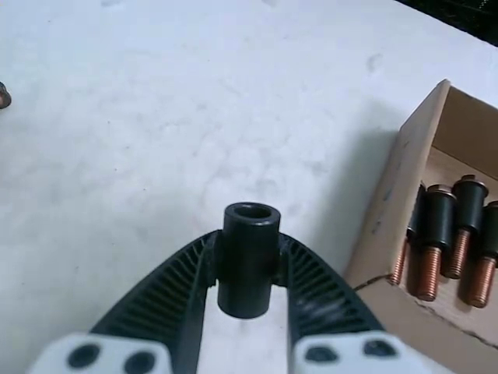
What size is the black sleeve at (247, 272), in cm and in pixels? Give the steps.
Actual size ≈ 4.2 cm
Endpoints: (242, 317), (255, 202)
Apparent size = √((255 − 242)² + (317 − 202)²) = 116 px
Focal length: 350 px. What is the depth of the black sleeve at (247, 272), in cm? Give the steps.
Depth = focal length × actual size / apparent size = 350 × 4.2 / 116 = 12.7 cm
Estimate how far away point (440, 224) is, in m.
0.207
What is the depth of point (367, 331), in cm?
8.4
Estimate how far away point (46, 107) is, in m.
0.214
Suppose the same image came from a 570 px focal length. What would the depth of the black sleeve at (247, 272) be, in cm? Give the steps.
Depth = focal length × actual size / apparent size = 570 × 4.2 / 116 = 20.6 cm
